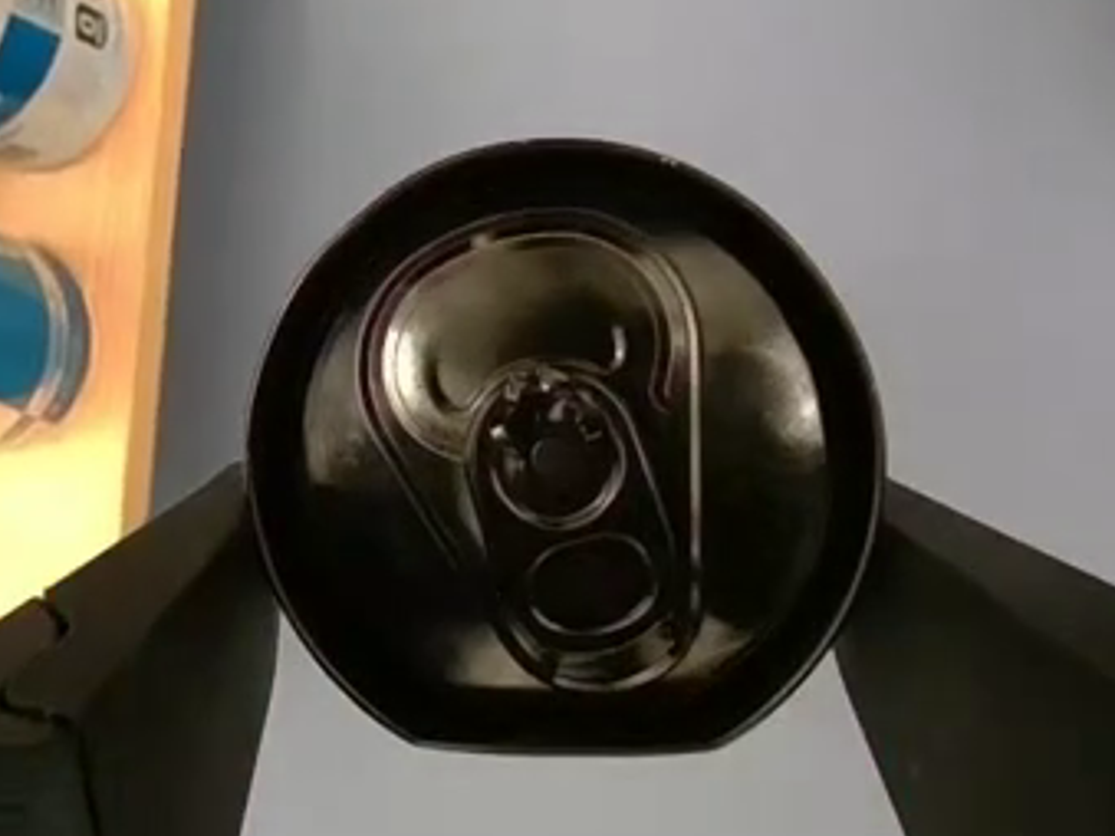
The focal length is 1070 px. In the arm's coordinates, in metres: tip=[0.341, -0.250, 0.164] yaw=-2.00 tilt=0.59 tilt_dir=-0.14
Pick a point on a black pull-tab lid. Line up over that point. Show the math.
Black pull-tab lid: pixel (564, 429)
Spot straight below the gripper: (551, 514)
Error right in the image ≈ 0.003 m
Error up in the image ≈ 0.006 m
Image right, in the arm's axes = (cos(yaw), sin(yaw)) = (cos(-2.00), sin(-2.00)) = (-0.416, -0.909)
Image up, in the arm's axes = (-sin(yaw), cos(yaw)) = (0.909, -0.416)
Move = error right × image right + error up × image up = 0.003 × (-0.416, -0.909) + 0.006 × (0.909, -0.416) = (0.004, -0.005) m
New position = tip + move = (0.341, -0.250) + (0.004, -0.005) = (0.345, -0.255) m
Distance to move = √(0.004² + (-0.005)²) = 0.006 m
Lined up before moving (within 0.02 m)? 0.006 < 0.02, so yes
